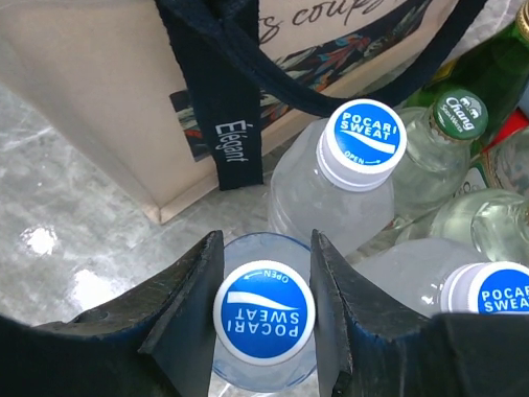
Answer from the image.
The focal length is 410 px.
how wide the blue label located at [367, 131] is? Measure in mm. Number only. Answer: 24
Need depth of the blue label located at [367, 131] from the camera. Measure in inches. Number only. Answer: 5.8
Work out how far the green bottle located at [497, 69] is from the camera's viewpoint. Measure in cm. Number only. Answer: 23.4
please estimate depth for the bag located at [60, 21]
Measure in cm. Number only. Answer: 13.0
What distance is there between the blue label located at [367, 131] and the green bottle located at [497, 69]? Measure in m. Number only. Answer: 0.135
